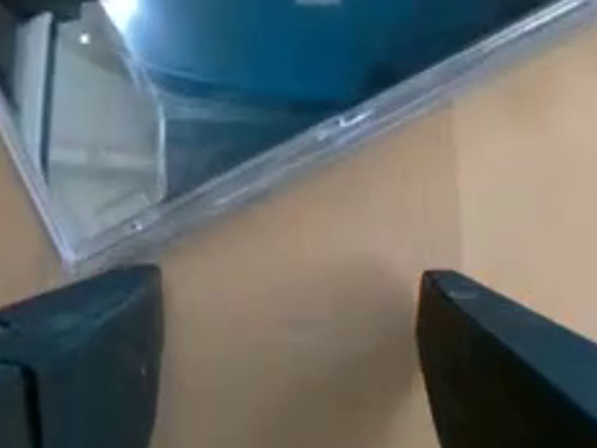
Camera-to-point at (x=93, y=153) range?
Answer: ~11.3 cm
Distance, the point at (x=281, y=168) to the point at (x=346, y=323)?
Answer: ~2.2 cm
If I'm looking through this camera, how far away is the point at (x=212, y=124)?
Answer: ~11.5 cm
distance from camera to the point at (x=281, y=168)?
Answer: ~11.5 cm
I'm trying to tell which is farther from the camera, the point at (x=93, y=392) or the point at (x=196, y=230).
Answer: the point at (x=196, y=230)
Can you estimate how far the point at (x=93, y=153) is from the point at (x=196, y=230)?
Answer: ~1.8 cm
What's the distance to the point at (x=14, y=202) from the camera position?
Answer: ~11.1 cm
